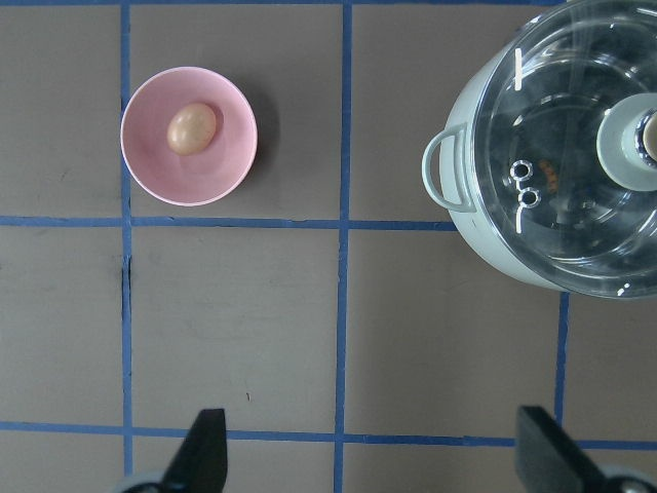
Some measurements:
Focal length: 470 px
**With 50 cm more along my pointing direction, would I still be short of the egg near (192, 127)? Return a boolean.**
false

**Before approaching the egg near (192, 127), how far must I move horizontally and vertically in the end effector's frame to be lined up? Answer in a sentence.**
It's 15.7 cm to the left and 14.7 cm up in the gripper's frame.

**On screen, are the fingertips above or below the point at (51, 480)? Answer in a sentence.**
The fingertips appear above the point at (51, 480) in the image.

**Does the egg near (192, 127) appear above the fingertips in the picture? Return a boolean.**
True.

